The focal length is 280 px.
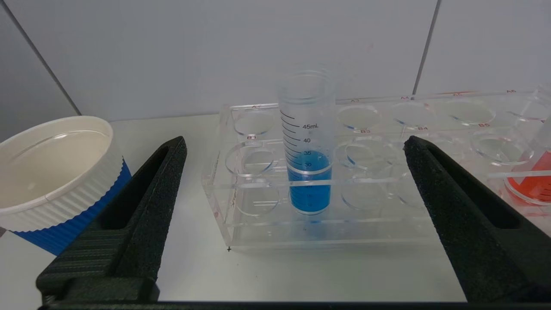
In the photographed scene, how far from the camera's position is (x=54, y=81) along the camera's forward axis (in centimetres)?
32.9

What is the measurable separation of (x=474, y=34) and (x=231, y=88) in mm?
258

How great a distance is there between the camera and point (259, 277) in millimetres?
201

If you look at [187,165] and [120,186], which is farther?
[187,165]

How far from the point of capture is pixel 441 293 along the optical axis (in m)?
0.179

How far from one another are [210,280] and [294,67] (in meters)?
0.222

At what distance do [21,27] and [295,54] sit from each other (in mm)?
282

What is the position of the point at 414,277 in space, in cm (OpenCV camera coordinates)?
(9.7, 8.5, 18.9)

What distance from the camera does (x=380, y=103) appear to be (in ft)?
0.957

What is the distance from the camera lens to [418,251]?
0.664ft

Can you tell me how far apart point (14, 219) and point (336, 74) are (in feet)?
0.957

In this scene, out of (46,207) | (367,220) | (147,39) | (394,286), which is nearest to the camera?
(46,207)

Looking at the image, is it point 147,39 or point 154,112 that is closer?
point 147,39

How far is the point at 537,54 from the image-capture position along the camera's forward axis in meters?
0.287

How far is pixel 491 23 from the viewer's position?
26.7 cm

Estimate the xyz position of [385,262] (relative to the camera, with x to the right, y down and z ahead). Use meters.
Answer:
(0.081, 0.079, 0.199)

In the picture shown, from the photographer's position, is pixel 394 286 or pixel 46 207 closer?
pixel 46 207

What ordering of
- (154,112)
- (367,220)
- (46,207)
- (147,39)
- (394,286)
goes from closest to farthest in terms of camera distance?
(46,207)
(394,286)
(367,220)
(147,39)
(154,112)

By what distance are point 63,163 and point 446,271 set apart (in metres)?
0.284

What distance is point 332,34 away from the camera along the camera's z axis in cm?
27.7

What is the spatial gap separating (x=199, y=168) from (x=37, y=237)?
0.485 ft

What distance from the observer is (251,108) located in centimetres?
32.6

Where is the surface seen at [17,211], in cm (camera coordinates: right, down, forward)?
(-14.0, 3.2, 15.1)
